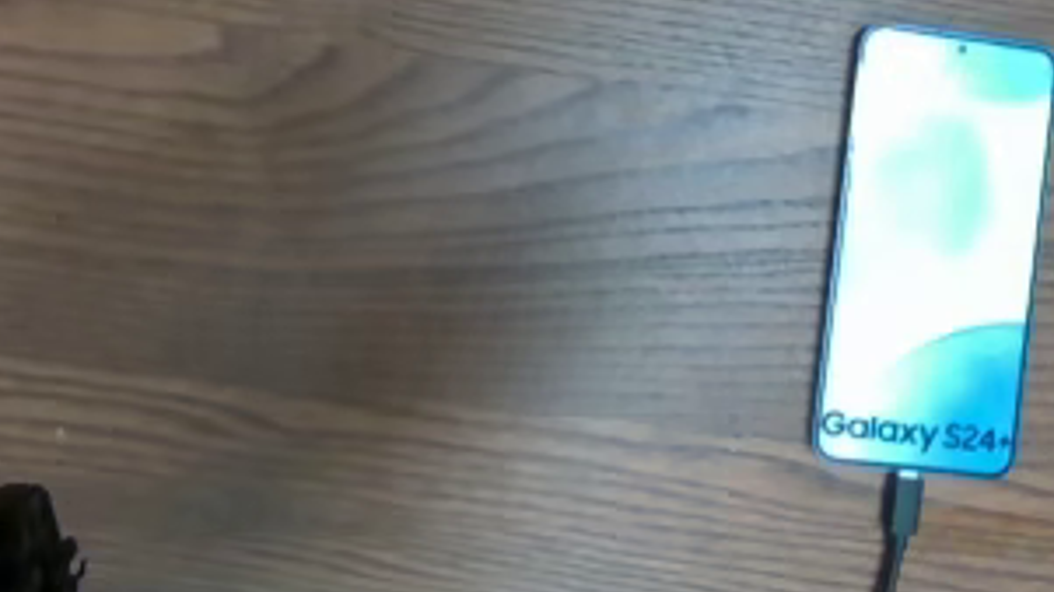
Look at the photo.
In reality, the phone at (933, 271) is 75 mm wide.
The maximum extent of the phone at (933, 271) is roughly 156 mm.
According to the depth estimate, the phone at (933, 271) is 411 mm from the camera.
